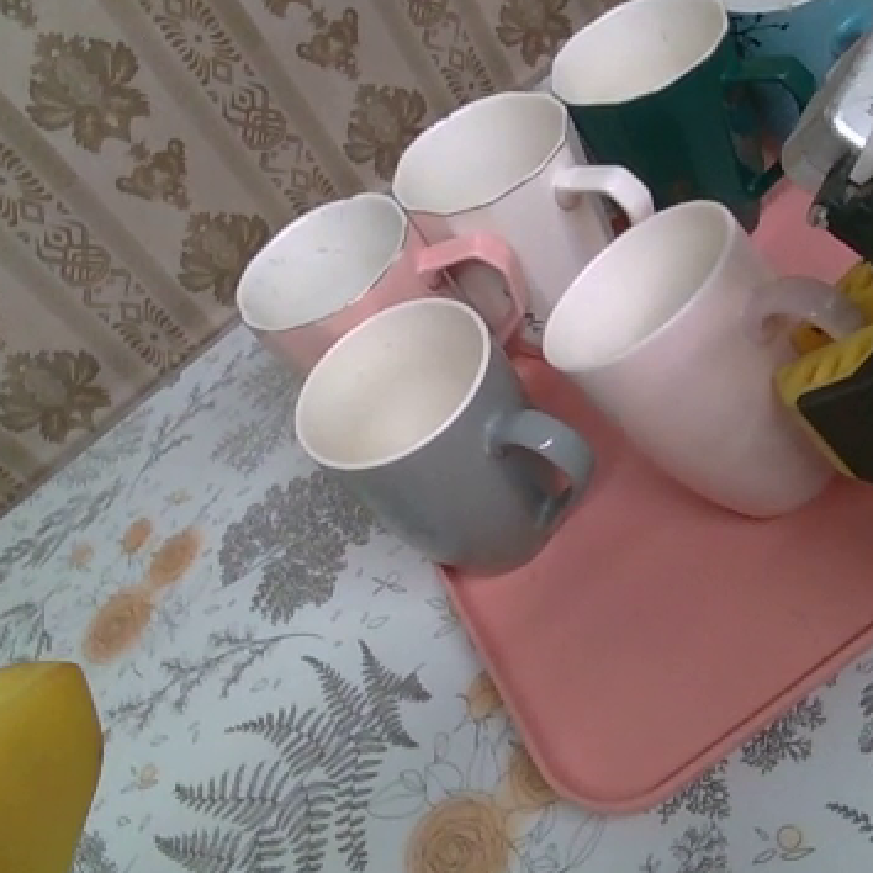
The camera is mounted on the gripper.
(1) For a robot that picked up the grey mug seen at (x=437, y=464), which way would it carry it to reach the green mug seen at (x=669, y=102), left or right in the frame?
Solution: Right.
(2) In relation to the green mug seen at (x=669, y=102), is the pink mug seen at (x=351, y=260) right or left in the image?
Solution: Left.
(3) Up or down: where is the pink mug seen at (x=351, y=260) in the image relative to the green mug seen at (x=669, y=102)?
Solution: Down.
